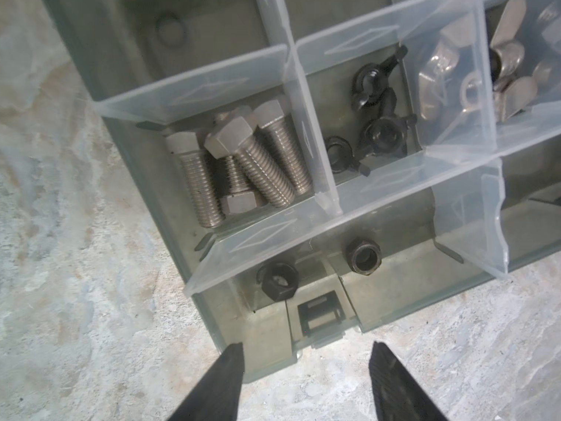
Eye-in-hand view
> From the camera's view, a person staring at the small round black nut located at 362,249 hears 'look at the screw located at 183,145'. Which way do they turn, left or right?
left
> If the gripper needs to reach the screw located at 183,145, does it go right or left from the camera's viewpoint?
left
